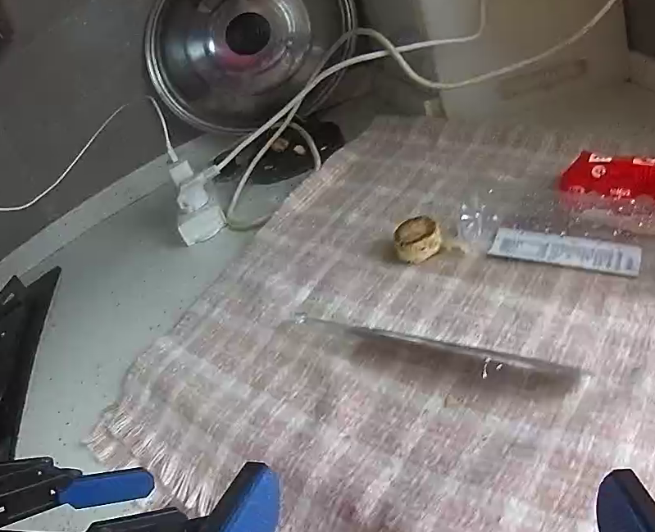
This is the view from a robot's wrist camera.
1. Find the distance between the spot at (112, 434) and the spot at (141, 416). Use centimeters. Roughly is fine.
4 cm
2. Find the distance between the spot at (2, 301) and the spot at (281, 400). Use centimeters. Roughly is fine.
54 cm
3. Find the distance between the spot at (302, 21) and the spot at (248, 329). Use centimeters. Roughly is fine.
47 cm
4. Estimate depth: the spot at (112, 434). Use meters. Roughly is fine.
I'd say 0.39 m.
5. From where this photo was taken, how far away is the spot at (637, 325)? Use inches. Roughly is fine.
Maybe 11 in.
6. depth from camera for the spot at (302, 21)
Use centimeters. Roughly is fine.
66 cm or so.
